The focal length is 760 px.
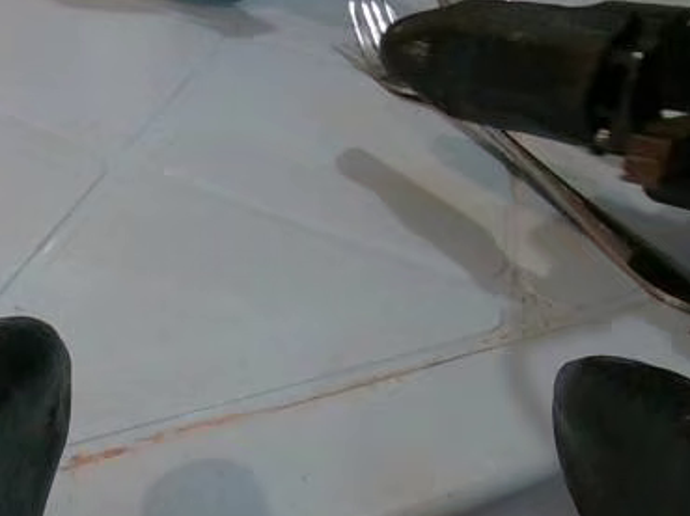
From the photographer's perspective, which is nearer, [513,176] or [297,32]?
[513,176]

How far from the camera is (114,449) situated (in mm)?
135

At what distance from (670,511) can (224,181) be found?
16.0 cm

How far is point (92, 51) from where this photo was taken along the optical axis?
10.72 inches

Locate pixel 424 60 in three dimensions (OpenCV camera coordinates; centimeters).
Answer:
(2.1, -5.3, 21.3)

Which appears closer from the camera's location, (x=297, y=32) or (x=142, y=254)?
(x=142, y=254)

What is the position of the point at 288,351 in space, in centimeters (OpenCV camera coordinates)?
(-1.2, 2.0, 16.4)

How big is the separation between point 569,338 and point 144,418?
0.334 feet

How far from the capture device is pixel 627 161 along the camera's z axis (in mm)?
181

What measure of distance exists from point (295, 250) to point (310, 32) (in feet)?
0.490

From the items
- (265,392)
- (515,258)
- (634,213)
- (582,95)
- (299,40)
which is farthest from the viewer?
(299,40)

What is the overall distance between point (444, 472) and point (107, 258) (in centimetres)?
9.3

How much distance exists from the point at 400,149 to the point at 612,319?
0.087m

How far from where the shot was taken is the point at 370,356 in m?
0.168

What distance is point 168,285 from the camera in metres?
0.175

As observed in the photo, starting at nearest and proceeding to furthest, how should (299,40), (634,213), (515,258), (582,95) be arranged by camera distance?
1. (582,95)
2. (515,258)
3. (634,213)
4. (299,40)

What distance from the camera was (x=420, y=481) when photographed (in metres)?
0.143

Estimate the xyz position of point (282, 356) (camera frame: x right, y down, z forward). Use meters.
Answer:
(-0.013, 0.022, 0.163)

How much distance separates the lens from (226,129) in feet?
0.787

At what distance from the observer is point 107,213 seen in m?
0.193

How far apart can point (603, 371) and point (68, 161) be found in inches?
6.45

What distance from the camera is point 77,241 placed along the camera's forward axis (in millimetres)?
182
